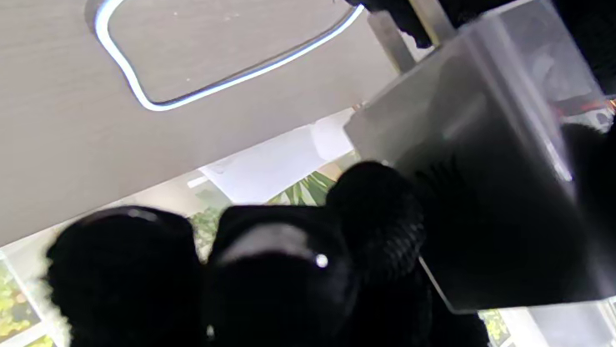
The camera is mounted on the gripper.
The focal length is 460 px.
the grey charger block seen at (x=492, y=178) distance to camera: 82 millimetres
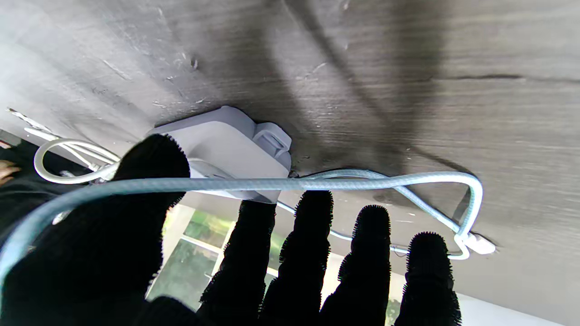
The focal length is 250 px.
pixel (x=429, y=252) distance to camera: 112 millimetres
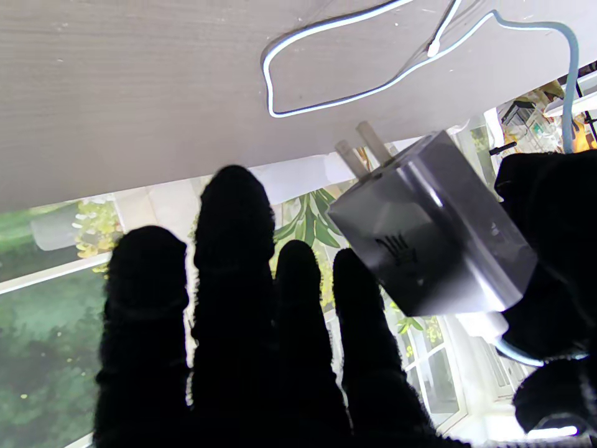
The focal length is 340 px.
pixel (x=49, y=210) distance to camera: 402 millimetres
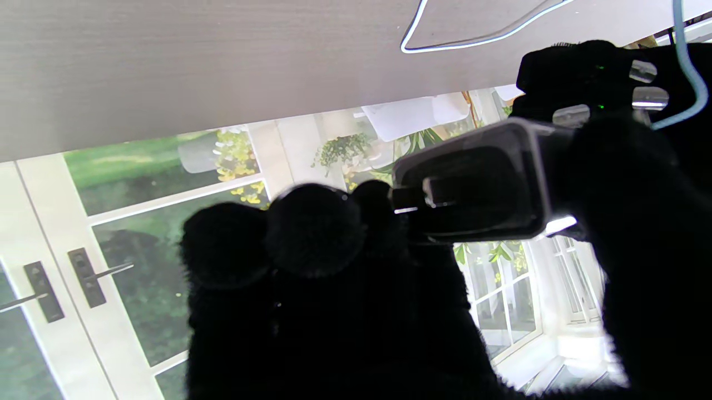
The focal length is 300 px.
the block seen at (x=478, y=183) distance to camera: 84 millimetres
